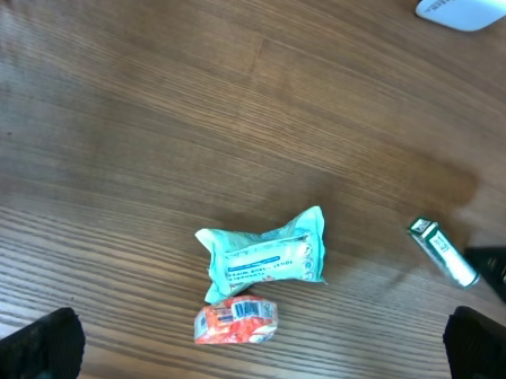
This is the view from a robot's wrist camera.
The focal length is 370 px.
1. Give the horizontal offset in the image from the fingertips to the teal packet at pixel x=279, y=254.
right by 1.2 centimetres
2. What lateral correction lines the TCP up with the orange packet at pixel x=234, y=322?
left by 2.9 centimetres
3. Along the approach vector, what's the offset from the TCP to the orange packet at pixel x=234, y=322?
about 17.5 centimetres
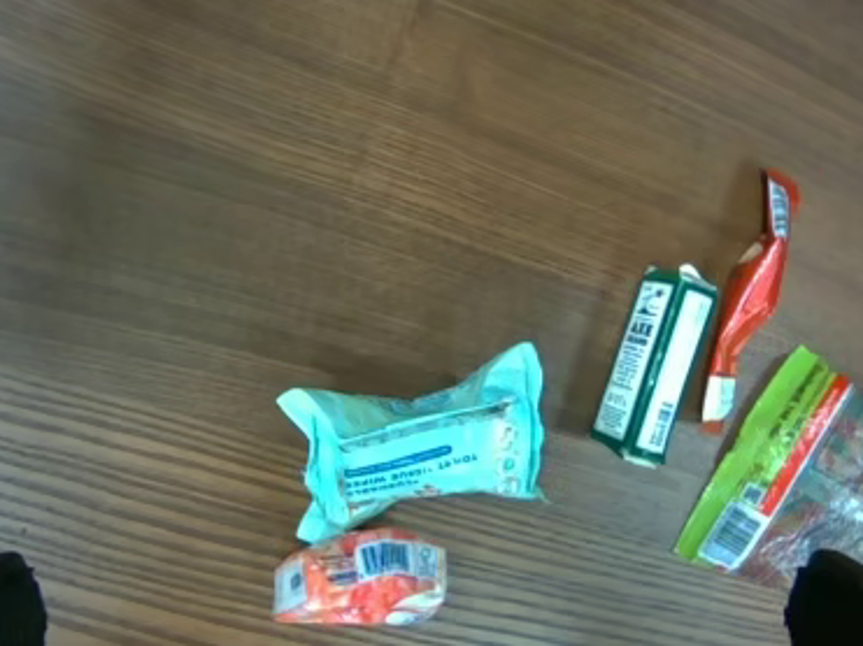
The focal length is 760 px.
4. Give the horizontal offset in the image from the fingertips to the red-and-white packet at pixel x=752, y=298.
right by 17.5 centimetres
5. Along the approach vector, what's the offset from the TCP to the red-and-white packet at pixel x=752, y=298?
about 29.5 centimetres
